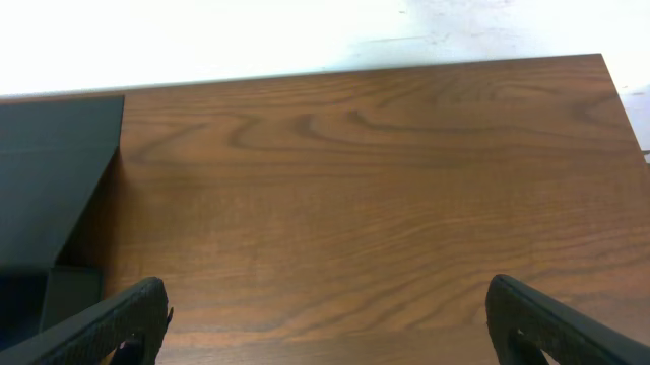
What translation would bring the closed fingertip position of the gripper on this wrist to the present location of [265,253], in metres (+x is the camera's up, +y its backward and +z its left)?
(-0.055, -0.311, 0.069)

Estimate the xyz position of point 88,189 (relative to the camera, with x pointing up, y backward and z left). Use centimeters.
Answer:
(-1.0, -39.1, 27.9)

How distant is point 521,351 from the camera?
0.254ft

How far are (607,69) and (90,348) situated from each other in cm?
66.4

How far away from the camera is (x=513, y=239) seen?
1.350 ft

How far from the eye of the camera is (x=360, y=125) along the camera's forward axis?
0.459 meters

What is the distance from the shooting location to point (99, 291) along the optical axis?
15.31 inches

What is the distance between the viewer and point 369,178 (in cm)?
43.5

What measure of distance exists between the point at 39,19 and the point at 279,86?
285 millimetres

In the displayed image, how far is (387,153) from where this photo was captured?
0.446m

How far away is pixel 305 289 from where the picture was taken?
39.4 centimetres

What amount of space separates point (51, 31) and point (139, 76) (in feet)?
0.341

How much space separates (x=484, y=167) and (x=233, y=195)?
1.102 feet

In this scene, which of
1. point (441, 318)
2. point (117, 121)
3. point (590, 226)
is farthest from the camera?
point (117, 121)

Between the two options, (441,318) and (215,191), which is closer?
(441,318)

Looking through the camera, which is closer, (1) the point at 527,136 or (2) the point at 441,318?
(2) the point at 441,318

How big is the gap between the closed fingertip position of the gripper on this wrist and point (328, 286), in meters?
0.314

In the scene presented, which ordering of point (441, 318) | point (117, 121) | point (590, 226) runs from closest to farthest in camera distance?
point (441, 318), point (590, 226), point (117, 121)

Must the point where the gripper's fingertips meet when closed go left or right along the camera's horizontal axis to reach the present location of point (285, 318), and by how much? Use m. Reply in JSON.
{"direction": "left", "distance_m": 0.042}

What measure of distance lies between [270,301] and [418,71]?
37.9cm

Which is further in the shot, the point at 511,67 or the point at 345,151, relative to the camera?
the point at 511,67

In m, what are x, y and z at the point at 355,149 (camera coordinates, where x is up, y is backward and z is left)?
(0.042, -0.448, -0.046)

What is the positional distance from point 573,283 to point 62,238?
58.3cm

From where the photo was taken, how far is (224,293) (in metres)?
0.392

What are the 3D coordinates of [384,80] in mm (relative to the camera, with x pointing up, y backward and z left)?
(146, -480, -91)

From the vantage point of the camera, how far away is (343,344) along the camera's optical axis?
1.234 feet

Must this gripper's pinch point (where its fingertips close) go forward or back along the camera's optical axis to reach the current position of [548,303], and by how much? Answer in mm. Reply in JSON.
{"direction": "back", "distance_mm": 23}
